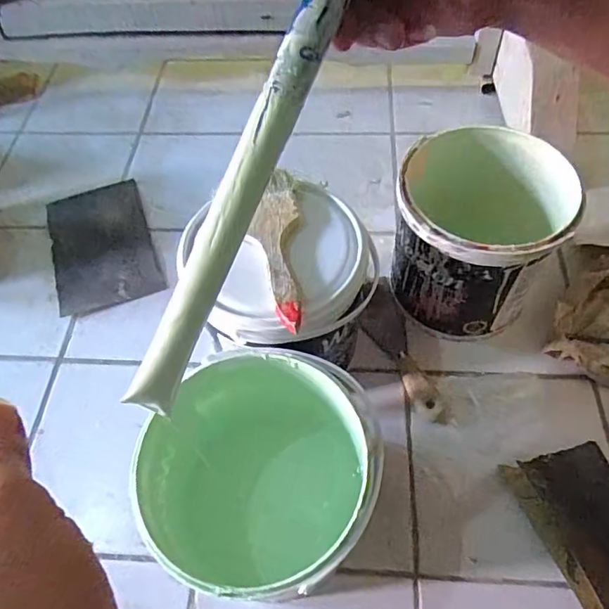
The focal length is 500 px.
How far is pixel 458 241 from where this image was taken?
47.5 centimetres

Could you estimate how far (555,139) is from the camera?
82.2cm

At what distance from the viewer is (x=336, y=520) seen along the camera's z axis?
50.7cm

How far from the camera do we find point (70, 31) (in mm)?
837

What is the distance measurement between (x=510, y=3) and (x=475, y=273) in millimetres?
298

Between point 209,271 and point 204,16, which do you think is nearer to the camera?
point 209,271

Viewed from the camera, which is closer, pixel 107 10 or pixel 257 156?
pixel 257 156

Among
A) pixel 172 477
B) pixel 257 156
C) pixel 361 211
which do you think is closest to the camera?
pixel 257 156

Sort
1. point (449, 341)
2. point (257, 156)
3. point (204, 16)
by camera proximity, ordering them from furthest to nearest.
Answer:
1. point (204, 16)
2. point (449, 341)
3. point (257, 156)

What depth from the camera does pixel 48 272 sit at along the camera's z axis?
2.290ft

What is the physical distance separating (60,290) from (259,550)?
1.444ft

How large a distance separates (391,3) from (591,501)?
49.3 cm

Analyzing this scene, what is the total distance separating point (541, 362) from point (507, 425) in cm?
9.7

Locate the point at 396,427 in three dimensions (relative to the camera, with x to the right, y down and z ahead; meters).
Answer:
(0.105, 0.140, 0.565)

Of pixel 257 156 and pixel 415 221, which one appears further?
pixel 415 221

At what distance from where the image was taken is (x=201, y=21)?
0.816 metres

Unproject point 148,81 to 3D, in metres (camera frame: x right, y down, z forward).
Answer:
(-0.279, -0.399, 0.892)

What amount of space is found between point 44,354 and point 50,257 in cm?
15.5

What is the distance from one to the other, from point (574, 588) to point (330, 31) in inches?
20.10

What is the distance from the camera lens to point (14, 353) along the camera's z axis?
0.641 metres

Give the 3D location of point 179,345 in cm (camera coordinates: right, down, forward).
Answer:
(-6.2, 2.1, 25.0)

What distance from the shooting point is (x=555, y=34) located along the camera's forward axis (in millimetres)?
253

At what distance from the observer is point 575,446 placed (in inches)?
21.25
